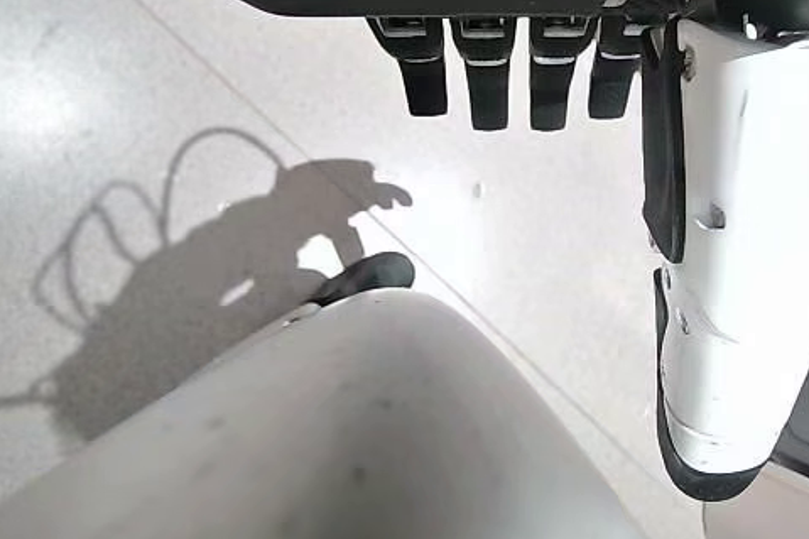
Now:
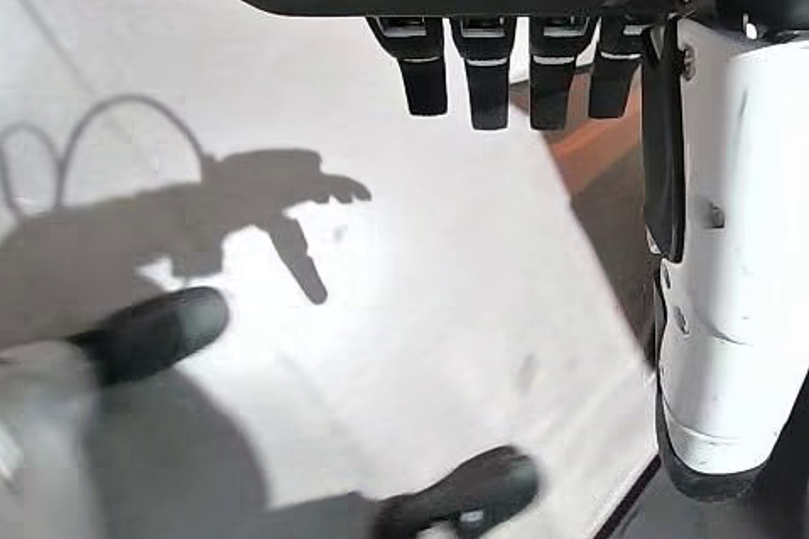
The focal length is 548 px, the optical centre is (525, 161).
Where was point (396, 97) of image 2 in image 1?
hidden
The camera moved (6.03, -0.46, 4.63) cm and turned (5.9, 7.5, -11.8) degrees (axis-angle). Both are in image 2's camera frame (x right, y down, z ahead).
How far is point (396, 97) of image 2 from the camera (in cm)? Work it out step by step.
Same point in image 1: hidden, so can't triangulate
Depth ≈ 75.0 cm
